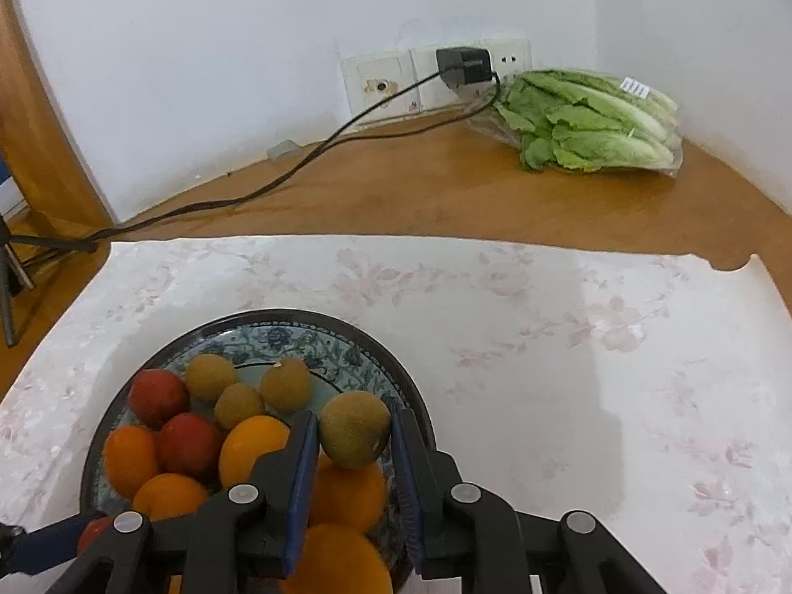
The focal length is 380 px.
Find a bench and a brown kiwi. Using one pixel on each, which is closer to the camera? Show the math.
Bench: at (419, 186), depth ≈ 31.1 cm
Brown kiwi: at (354, 428), depth ≈ 11.3 cm
Comparison: 11.3 < 31.1
Answer: brown kiwi
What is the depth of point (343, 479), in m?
0.12
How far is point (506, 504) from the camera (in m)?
0.07
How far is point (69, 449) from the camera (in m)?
0.18
